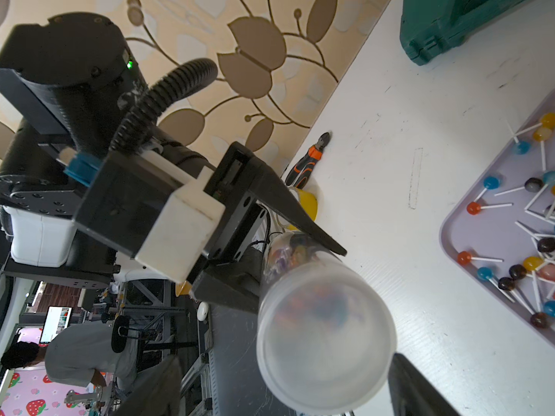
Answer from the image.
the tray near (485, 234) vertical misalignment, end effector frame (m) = 0.05 down
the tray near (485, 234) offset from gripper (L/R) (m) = 0.24 right
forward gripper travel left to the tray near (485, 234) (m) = 0.20
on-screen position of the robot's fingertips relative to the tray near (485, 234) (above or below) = below
